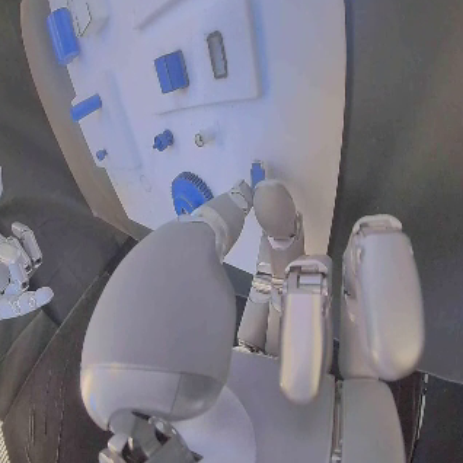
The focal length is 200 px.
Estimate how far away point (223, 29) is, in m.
0.10
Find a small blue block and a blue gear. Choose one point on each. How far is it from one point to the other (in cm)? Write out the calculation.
Small blue block: at (172, 74), depth ≈ 11.8 cm
Blue gear: at (190, 191), depth ≈ 19.6 cm
Difference across the image ≈ 5.5 cm
Depth difference = 19.6 - 11.8 = 7.8 cm
Distance = sqrt(difference across the image^2 + depth difference^2) = sqrt(5.5^2 + 7.8^2) = 9.5 cm
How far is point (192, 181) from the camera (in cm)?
19.3
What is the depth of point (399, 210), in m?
0.11
